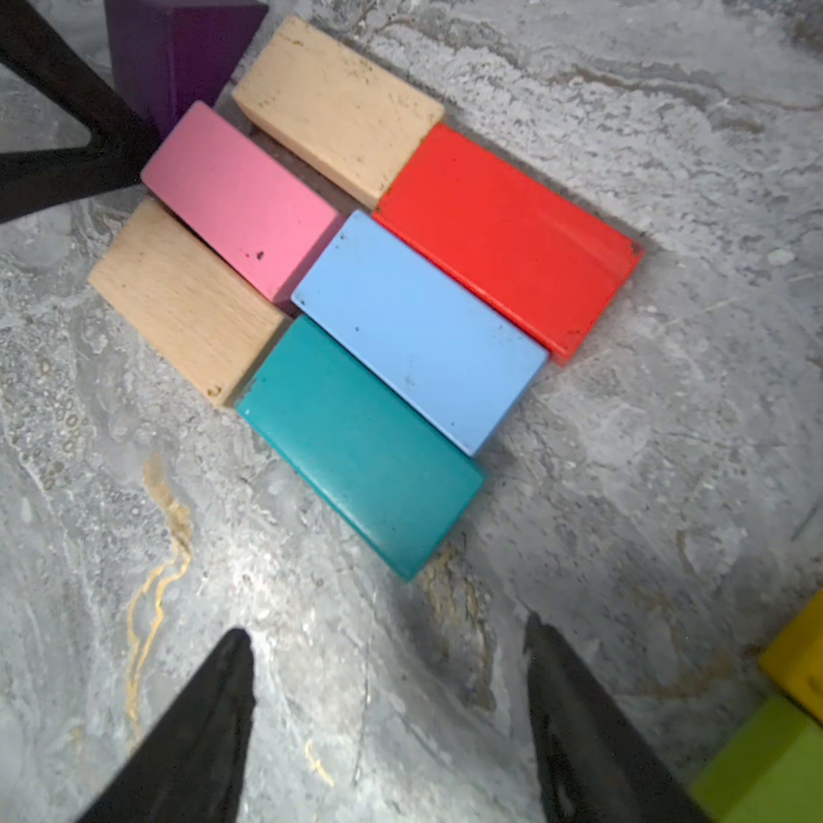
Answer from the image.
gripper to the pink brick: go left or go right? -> left
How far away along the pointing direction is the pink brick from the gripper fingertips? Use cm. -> approx. 8.2 cm
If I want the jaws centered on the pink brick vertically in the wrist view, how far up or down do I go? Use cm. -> up: 5.8 cm
